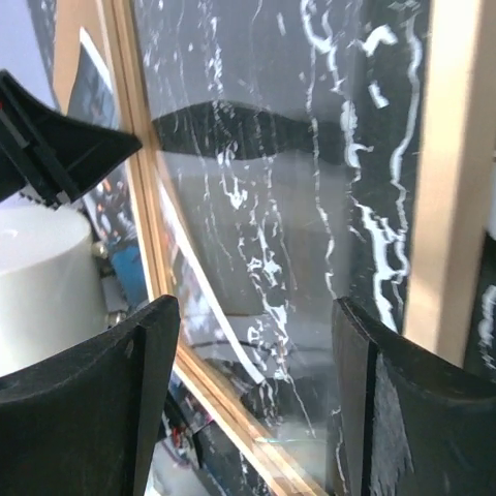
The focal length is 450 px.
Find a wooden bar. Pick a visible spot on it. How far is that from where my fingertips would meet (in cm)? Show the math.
Where the fingertips would meet: pixel (251, 305), depth ~ 14.9 cm
Wooden bar: pixel (473, 25), depth ~ 12.5 cm
Ahead = object depth - fingertip depth = 12.5 - 14.9 = -2.4 cm
Right of the fingertips ~ 6.4 cm
Down from the fingertips ~ -8.2 cm
Total distance = sqrt(ahead**2 + right**2 + down**2) = sqrt((-2.4)**2 + 6.4**2 + (-8.2)**2) = 10.7 cm
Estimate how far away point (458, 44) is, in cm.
13.0
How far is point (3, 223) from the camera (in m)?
0.675
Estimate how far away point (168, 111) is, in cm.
35.0
